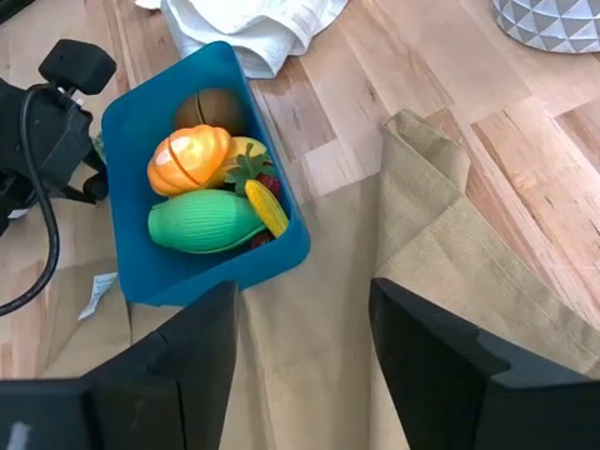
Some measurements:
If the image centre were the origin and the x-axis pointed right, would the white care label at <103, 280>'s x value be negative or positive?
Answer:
negative
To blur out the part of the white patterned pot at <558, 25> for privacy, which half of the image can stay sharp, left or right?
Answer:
left
